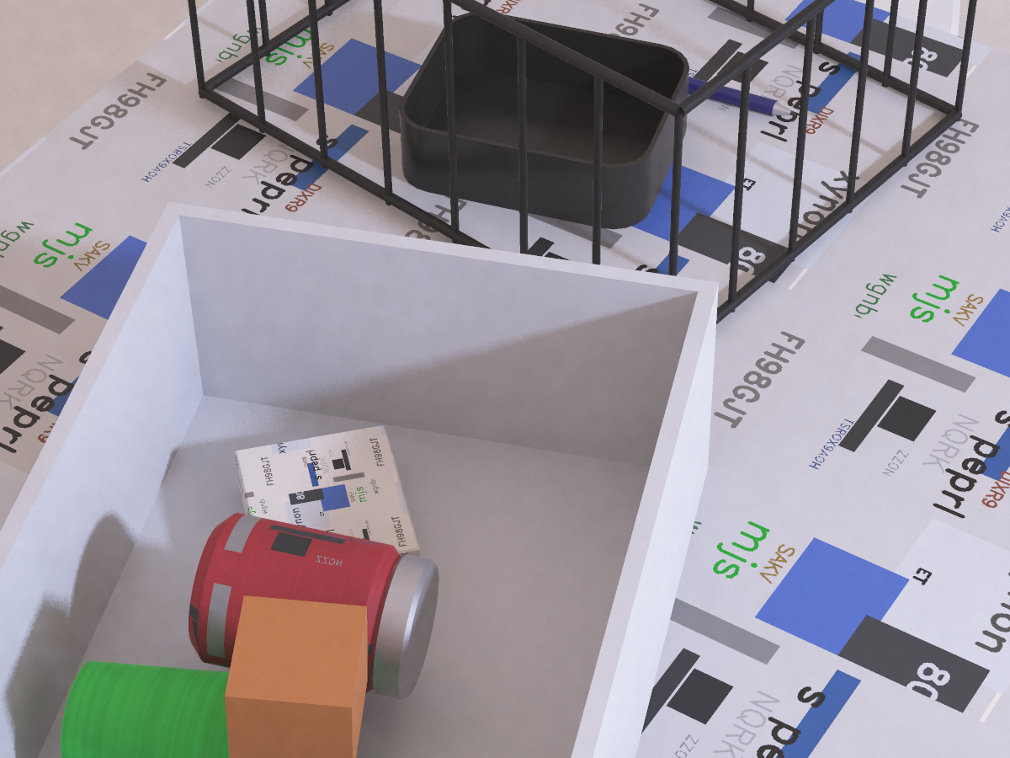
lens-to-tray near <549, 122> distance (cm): 142.7
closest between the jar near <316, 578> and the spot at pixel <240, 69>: jar near <316, 578>
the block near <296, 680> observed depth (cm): 99.6
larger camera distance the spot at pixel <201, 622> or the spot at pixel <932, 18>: spot at pixel <932, 18>
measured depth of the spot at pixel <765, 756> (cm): 111.5
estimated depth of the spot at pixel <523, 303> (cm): 118.2
